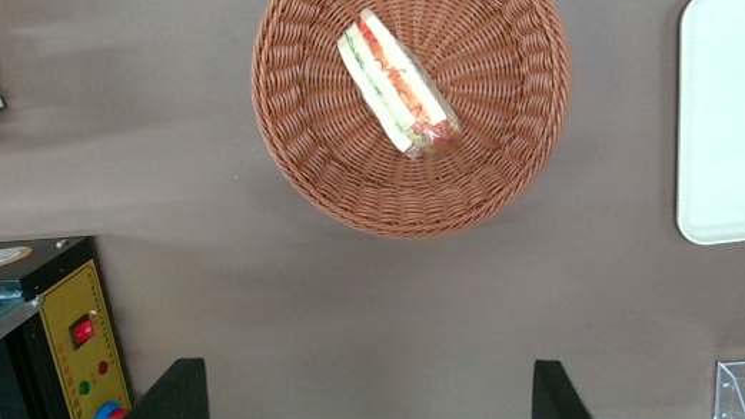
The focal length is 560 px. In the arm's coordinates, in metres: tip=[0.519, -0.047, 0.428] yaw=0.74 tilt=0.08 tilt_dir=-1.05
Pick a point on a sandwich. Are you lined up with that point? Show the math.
Sandwich: at (396, 87)
Going straight down, the gripper lands at: (408, 142)
Offset right in the image ≈ -0.007 m
Offset up in the image ≈ 0.062 m
Image right, in the arm's axes = (cos(yaw), sin(yaw)) = (cos(0.74), sin(0.74)) = (0.738, 0.674)
Image up, in the arm's axes = (-sin(yaw), cos(yaw)) = (-0.674, 0.738)
Move = offset right * image right + offset up * image up = -0.007 * (0.738, 0.674) + 0.062 * (-0.674, 0.738) = (-0.047, 0.041) m
New position = tip + move = (0.519, -0.047) + (-0.047, 0.041) = (0.472, -0.006) m
Length of the move = sqrt((-0.047)^2 + 0.041^2) = 0.062 m
Lined up (within 0.02 m)? 0.062 >= 0.02, so no
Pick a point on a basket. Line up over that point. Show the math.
Basket: at (298, 113)
Going straight down, the gripper lands at: (408, 142)
Offset right in the image ≈ -0.109 m
Offset up in the image ≈ 0.033 m
Image right, in the arm's axes = (cos(yaw), sin(yaw)) = (cos(0.74), sin(0.74)) = (0.738, 0.674)
Image up, in the arm's axes = (-sin(yaw), cos(yaw)) = (-0.674, 0.738)
Move = offset right * image right + offset up * image up = -0.109 * (0.738, 0.674) + 0.033 * (-0.674, 0.738) = (-0.103, -0.049) m
New position = tip + move = (0.519, -0.047) + (-0.103, -0.049) = (0.416, -0.096) m
Length of the move = sqrt((-0.103)^2 + (-0.049)^2) = 0.114 m
Lined up before the move (within 0.02 m)? 0.114 >= 0.02, so no
